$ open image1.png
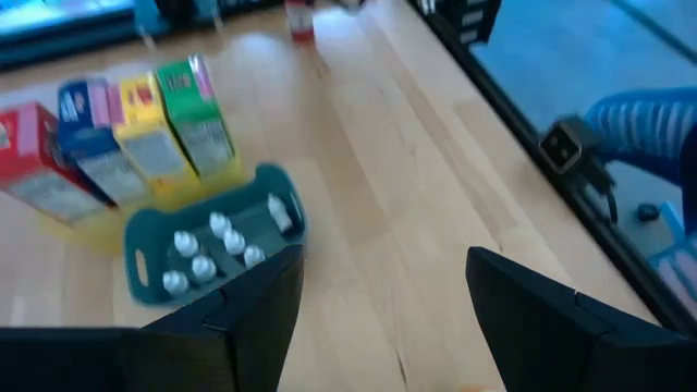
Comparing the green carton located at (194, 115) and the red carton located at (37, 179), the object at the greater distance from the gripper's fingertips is the red carton.
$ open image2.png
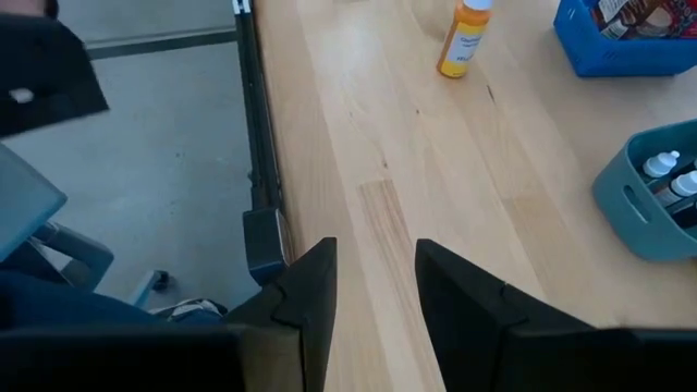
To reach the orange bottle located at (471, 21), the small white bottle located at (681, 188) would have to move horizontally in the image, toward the left.
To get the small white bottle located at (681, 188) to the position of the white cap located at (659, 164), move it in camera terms 1.8 cm to the left, 2.2 cm up and 0.1 cm forward.
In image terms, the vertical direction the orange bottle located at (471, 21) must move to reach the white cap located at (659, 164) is down.
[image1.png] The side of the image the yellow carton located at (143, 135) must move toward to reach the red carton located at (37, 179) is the left.
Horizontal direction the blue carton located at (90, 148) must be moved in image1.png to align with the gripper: right.
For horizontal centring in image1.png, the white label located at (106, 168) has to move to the right.
